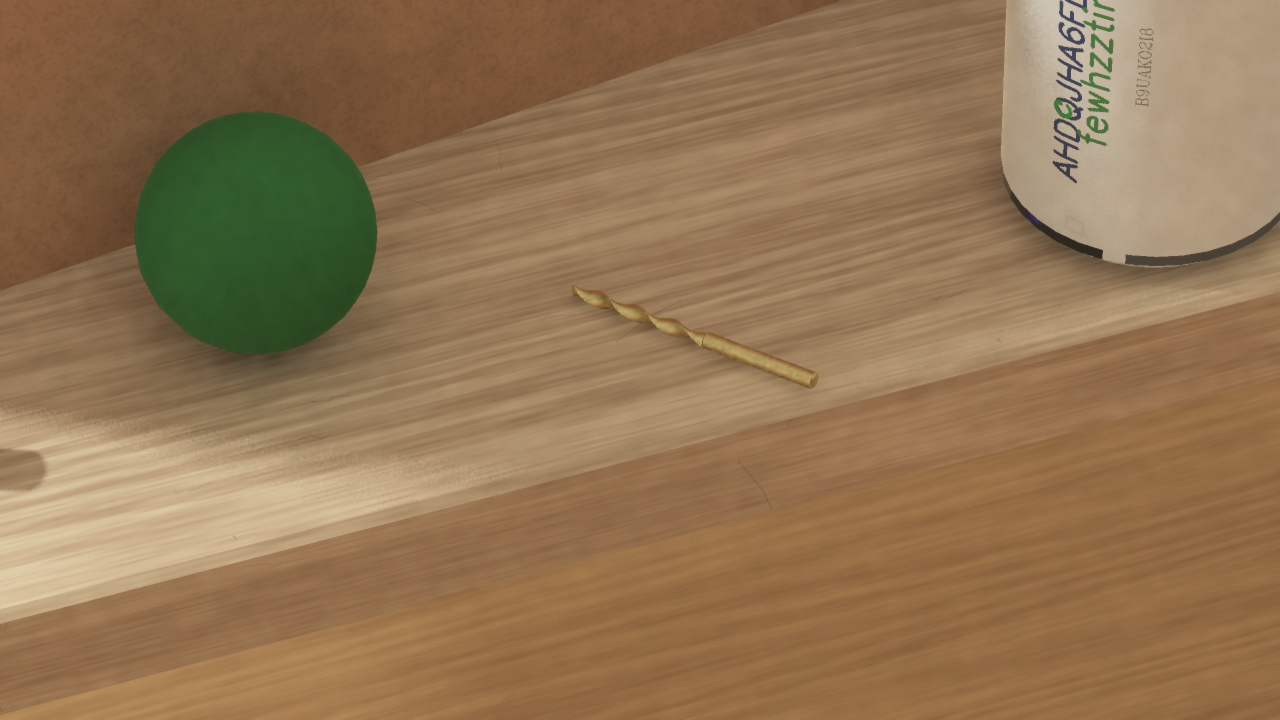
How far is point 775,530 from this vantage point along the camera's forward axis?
83.36 inches

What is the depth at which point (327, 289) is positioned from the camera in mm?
893

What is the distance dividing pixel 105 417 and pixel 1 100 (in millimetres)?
69

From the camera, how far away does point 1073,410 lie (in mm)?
930

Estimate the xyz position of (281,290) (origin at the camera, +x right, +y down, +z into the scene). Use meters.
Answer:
(-0.073, -0.014, 0.888)

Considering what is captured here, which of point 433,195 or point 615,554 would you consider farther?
point 615,554

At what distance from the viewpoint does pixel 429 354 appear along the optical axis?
3.009 ft

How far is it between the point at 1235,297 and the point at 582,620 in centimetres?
117.3

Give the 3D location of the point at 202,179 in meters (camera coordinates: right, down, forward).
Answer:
(-0.089, -0.037, 0.887)

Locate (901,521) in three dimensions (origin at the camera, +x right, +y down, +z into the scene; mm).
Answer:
(128, 79, 2119)

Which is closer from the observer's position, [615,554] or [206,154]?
[206,154]

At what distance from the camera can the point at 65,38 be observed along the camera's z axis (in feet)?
2.95

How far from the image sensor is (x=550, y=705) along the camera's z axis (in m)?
2.04

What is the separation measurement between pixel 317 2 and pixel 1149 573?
1218mm

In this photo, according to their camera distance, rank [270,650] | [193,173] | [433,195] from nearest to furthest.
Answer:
[193,173] < [433,195] < [270,650]

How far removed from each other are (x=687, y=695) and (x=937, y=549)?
15.2cm

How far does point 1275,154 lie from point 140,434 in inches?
9.63

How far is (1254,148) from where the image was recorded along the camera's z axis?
0.91 metres

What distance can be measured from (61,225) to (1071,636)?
46.74 inches

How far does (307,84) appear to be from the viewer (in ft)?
3.08

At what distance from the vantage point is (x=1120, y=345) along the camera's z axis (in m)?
0.92

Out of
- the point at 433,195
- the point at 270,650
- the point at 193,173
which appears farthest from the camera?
the point at 270,650
